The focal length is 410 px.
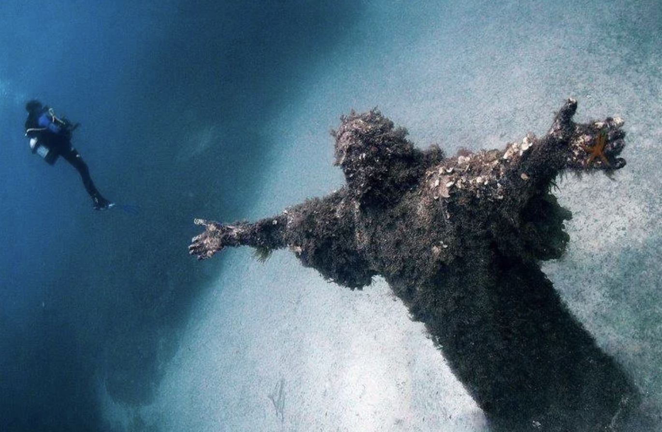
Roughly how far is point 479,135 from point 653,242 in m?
4.05

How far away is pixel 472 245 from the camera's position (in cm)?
403

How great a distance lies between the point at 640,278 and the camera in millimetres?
5566

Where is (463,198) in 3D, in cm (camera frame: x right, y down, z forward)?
(127, -16, 392)

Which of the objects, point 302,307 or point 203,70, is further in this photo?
point 203,70

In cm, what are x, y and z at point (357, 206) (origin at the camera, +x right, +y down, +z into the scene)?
(31, -11, 478)

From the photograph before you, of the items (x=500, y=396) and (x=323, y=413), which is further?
(x=323, y=413)

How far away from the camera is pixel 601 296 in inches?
225

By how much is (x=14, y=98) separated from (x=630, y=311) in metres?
45.5

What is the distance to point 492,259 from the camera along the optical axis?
409cm

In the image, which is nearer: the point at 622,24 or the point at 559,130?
the point at 559,130

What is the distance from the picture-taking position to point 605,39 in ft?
27.8

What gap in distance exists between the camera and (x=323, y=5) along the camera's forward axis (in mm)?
16578

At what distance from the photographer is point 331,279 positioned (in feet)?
18.9

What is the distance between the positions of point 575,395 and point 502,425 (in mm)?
920

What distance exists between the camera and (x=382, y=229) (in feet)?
15.0

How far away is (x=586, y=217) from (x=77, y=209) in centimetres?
2506

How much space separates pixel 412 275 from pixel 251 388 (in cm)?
797

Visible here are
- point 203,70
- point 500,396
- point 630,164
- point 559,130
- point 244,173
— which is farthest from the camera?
point 203,70

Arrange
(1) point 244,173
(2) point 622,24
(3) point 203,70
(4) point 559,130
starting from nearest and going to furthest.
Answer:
(4) point 559,130
(2) point 622,24
(1) point 244,173
(3) point 203,70

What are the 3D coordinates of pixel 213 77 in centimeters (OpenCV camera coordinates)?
(-531, -627, 1842)

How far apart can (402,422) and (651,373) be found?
3660 mm

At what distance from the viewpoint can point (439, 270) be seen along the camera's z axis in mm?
4172
